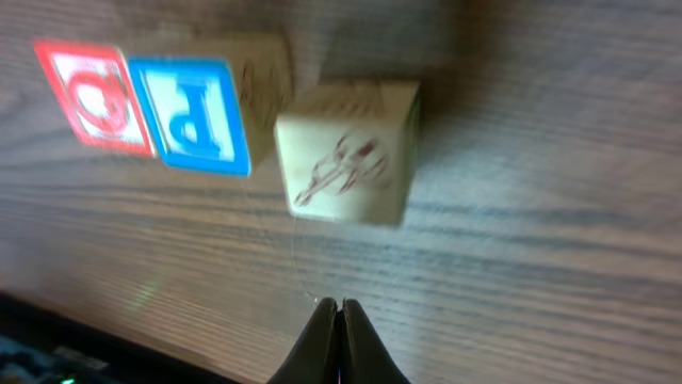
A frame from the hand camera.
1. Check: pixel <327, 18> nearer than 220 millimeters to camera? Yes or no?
yes
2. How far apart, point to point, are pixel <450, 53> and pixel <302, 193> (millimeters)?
The direct distance between pixel <450, 53> and pixel <302, 193> works out to 53 millimeters.
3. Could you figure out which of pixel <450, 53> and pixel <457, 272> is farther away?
Measured from the camera, the farther of pixel <450, 53> and pixel <457, 272> is pixel <457, 272>.
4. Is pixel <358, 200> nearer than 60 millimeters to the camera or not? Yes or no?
no
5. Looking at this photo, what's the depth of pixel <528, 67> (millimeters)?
The range from the camera to pixel <528, 67> is 85 millimeters.
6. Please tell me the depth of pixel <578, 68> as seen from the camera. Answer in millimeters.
The camera's distance to pixel <578, 68> comes out to 82 millimeters.
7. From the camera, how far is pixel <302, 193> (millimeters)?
The camera is separated from pixel <302, 193> by 90 millimeters.
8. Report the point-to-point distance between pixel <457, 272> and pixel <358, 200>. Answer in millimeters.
A string stretched from pixel <457, 272> to pixel <358, 200> would measure 65 millimeters.
